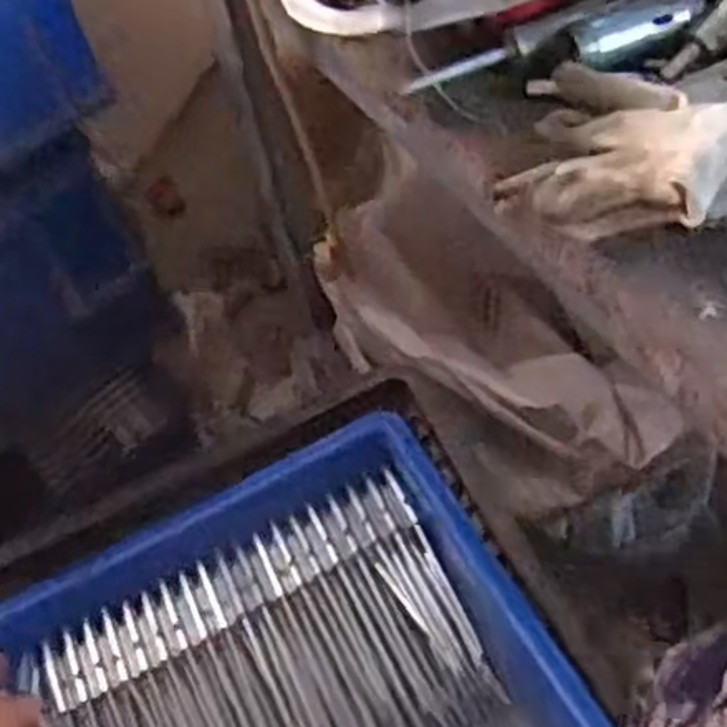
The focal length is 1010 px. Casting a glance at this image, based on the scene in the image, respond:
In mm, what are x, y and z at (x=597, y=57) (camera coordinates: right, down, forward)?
(106, -139, 455)

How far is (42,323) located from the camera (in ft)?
2.599

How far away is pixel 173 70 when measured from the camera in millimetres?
1183

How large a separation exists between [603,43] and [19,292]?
1.562ft

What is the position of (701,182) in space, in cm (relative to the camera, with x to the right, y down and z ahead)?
(12.3, -6.6, 36.8)

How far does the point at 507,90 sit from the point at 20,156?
381 mm

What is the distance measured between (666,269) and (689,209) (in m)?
0.035

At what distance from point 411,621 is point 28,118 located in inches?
16.41

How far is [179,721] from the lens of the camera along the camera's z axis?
0.598 m

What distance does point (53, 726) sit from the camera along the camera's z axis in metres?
0.579

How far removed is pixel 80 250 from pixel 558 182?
46.4 cm

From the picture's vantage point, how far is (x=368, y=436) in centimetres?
63.7

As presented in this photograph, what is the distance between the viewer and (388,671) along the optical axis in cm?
61.6

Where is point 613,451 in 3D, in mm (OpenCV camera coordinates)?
(183, 64, 751)

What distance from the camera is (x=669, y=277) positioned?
0.400 m

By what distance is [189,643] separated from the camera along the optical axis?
59.2cm

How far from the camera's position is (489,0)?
450 mm
